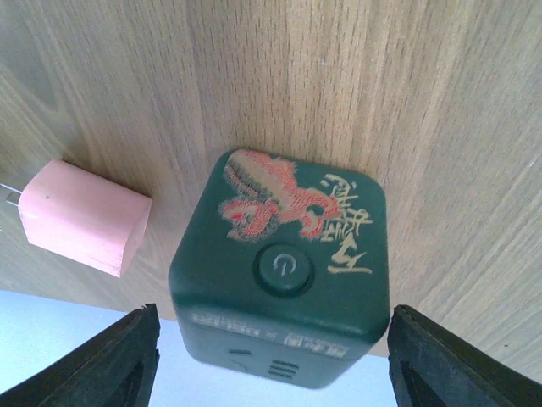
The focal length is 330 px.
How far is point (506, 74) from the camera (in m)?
0.081
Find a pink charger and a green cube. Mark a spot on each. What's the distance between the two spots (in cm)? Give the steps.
Pink charger: at (80, 216), depth: about 12.8 cm
Green cube: at (284, 271), depth: about 8.0 cm
Offset across the image: about 7.7 cm
Depth offset = 12.8 - 8.0 = 4.8 cm
Straight-line distance = sqrt(offset across the image^2 + depth offset^2) = sqrt(7.7^2 + 4.8^2) = 9.1 cm
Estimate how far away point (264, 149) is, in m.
0.113
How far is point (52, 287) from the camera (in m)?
0.265
